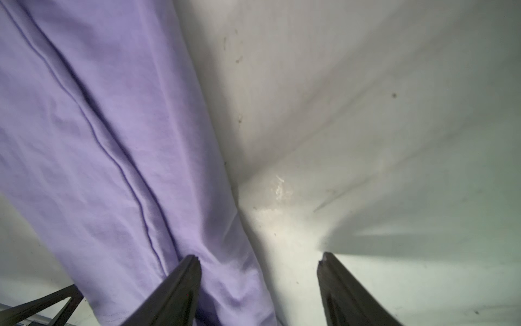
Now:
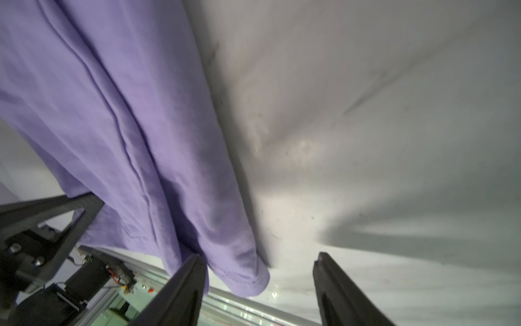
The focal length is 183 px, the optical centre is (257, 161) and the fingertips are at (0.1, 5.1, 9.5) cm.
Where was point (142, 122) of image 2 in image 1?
[164, 208]
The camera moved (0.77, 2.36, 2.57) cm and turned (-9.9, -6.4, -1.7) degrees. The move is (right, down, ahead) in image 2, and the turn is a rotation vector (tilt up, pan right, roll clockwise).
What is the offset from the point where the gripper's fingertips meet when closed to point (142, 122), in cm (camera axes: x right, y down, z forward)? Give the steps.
Match in image 1: (164, 208)
Lens distortion: small, but non-square pixels can throw off triangulation
Depth by eye ≈ 8.6 cm
Right of the camera = (x - centre x) * depth / focal length = (142 - 257) * 8.6 / 183 = -5.4 cm
Down from the camera = (y - centre y) * depth / focal length = (122 - 161) * 8.6 / 183 = -1.8 cm
From the fingertips = (right, down, depth) - fingertips = (-5.4, -1.8, 8.6) - (0.1, 5.1, 9.5) = (-5.5, -6.9, -0.9) cm
Between the fingers? no
